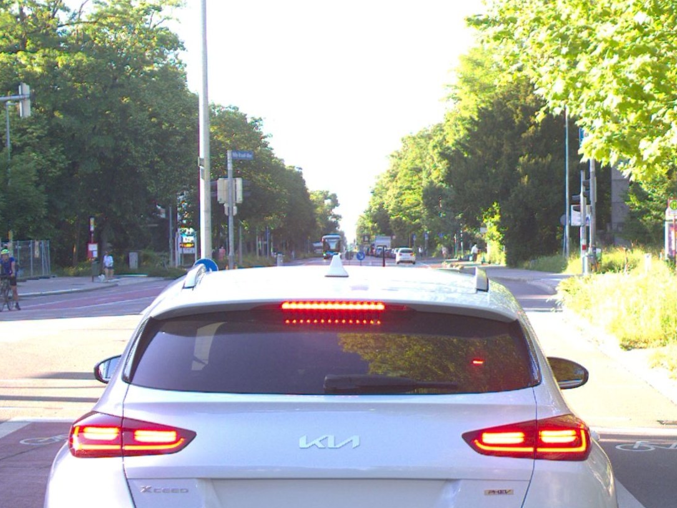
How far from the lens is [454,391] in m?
6.26

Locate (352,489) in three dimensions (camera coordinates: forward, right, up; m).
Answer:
(6.09, 0.04, -0.67)

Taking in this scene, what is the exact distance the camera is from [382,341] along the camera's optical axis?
21.2 ft

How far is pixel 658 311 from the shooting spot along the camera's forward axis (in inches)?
1312

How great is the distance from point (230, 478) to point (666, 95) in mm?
18565

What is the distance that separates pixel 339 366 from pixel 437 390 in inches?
11.8

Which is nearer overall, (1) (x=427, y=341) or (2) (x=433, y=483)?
(2) (x=433, y=483)

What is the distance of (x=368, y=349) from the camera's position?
6481mm

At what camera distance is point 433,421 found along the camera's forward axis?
6.11 meters

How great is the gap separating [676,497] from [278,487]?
790 cm

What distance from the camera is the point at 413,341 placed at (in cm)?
648

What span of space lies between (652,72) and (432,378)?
1768 cm

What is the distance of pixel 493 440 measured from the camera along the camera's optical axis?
6208 mm

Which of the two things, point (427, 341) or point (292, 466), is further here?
point (427, 341)

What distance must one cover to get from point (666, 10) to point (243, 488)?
18.1 m

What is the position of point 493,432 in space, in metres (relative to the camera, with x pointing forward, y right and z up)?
(6.21, 0.45, -0.52)

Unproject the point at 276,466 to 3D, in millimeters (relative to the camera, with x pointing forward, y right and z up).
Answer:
(6101, -178, -601)

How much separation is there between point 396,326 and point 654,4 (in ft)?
57.1

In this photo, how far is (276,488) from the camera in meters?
6.12

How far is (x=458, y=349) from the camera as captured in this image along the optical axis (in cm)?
655
